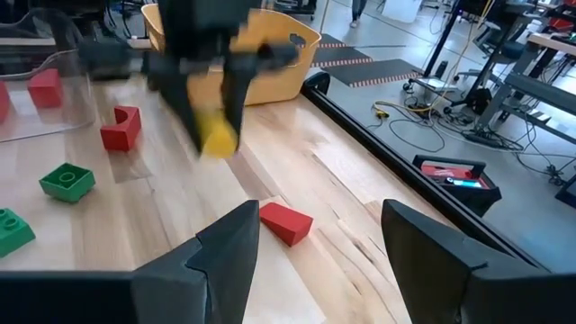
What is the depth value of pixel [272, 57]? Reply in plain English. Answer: Pixel [272, 57] sits about 0.272 metres away.
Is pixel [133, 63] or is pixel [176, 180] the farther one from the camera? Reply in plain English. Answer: Pixel [176, 180].
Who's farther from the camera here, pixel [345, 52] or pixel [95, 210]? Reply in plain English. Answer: I'd go with pixel [345, 52].
